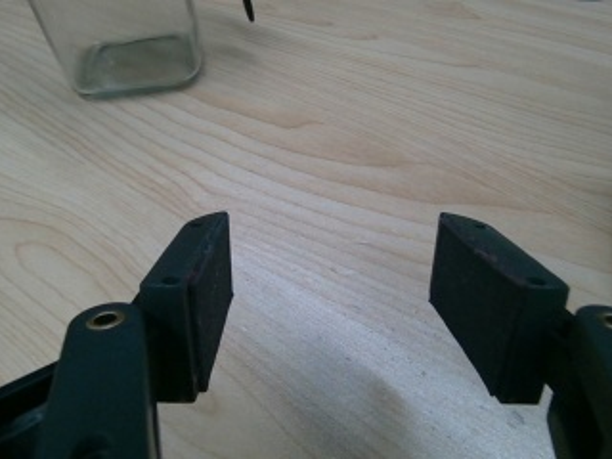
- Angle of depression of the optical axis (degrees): 51
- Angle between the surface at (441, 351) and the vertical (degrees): 90
